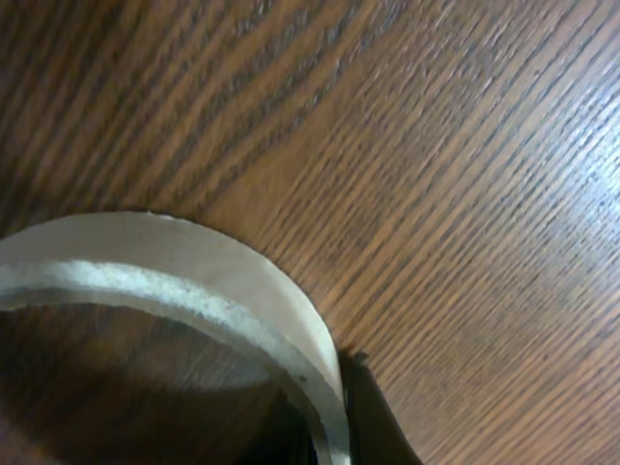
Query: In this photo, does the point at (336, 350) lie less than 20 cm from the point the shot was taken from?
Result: Yes
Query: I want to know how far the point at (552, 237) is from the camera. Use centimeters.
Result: 8.1
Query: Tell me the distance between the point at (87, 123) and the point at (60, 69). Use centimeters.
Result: 1.0
